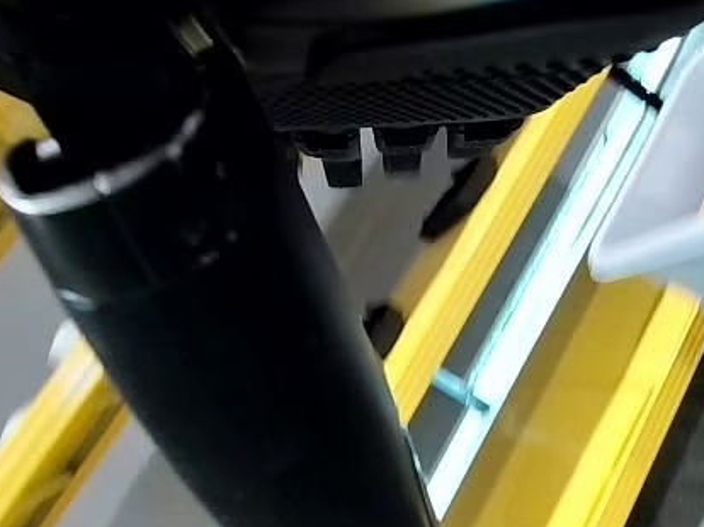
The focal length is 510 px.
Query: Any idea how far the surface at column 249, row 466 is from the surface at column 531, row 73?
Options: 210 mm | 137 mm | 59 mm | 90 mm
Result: 59 mm
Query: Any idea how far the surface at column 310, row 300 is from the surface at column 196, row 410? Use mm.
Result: 19 mm.
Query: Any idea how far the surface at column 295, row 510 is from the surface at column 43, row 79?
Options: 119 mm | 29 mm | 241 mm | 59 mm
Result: 59 mm
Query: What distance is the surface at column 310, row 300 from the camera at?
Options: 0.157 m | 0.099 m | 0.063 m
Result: 0.063 m
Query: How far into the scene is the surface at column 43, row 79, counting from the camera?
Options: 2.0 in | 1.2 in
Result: 2.0 in
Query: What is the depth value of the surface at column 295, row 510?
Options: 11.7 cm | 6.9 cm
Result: 6.9 cm
